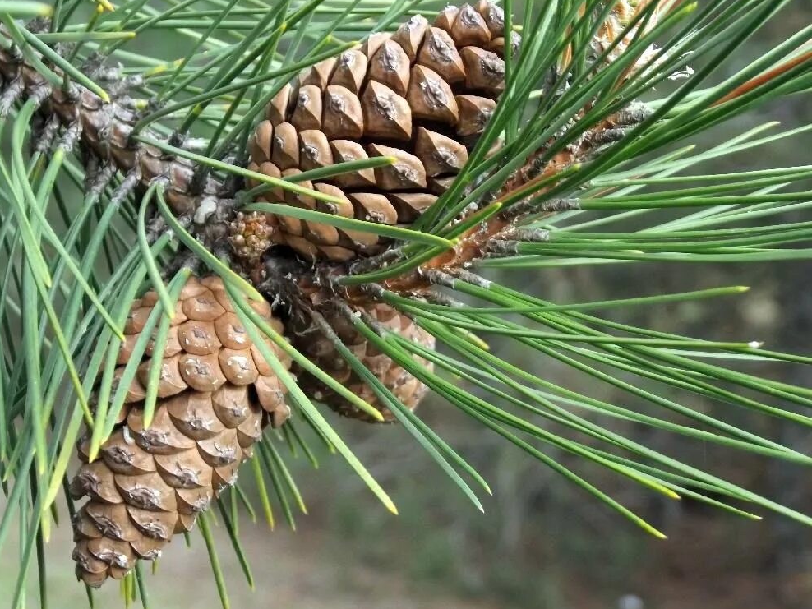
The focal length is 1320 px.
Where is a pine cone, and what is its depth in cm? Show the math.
Position in the image: (177, 433)
Edge pixels: (92, 584), (255, 303)
Size in the image = √((255 − 92)² + (584 − 303)²) = 325 px
Physical size ≈ 6.2 cm
Depth = focal length × physical size / size in the image = 1320 × 6.2 / 325 = 25.2 cm
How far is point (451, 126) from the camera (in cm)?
25.3
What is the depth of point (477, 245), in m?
0.254
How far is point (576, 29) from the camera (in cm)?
22.6
